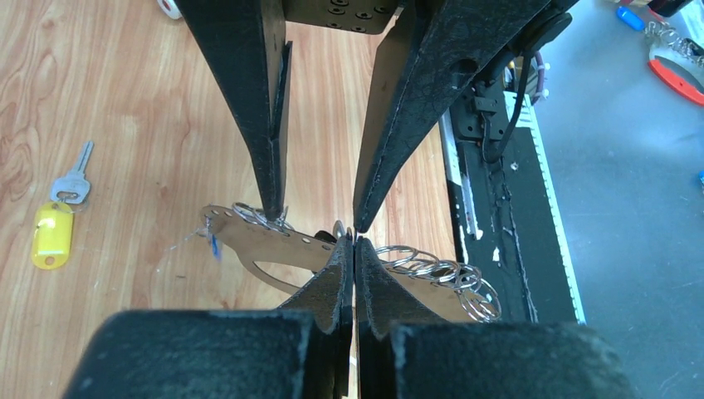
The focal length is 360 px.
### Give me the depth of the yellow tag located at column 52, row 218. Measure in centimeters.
Depth: 25.8 centimeters.

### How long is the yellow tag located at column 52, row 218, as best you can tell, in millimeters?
Maybe 48 millimeters.

